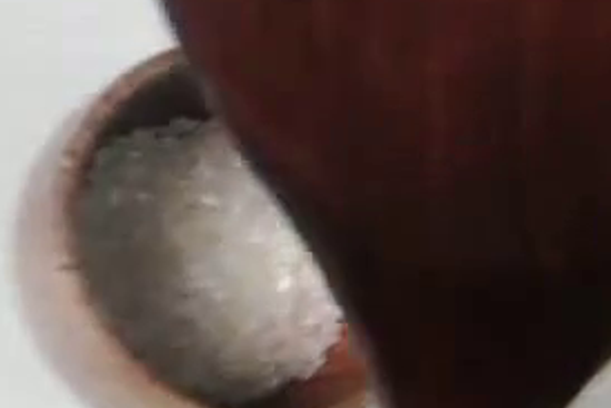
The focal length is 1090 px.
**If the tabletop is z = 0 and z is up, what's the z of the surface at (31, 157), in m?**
0.000

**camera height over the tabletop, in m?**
0.257

